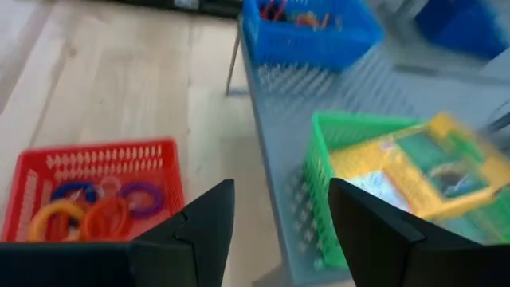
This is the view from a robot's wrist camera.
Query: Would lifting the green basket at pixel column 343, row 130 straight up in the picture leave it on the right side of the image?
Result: yes
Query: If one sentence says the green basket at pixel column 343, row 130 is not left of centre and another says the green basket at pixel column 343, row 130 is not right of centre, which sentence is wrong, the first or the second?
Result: the second
